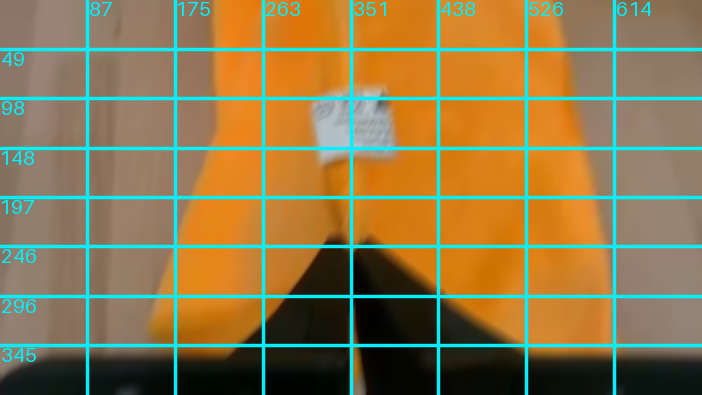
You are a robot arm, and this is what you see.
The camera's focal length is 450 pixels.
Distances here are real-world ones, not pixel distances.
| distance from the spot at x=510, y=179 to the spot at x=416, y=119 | 6 cm |
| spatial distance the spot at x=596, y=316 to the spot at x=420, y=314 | 21 cm |
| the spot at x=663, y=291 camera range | 27 cm |
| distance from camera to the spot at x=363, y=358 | 9 cm |
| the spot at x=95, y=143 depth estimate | 23 cm |
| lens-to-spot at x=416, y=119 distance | 26 cm |
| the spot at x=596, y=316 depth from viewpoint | 24 cm |
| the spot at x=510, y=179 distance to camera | 26 cm |
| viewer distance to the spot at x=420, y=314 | 7 cm |
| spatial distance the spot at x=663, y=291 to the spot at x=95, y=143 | 33 cm |
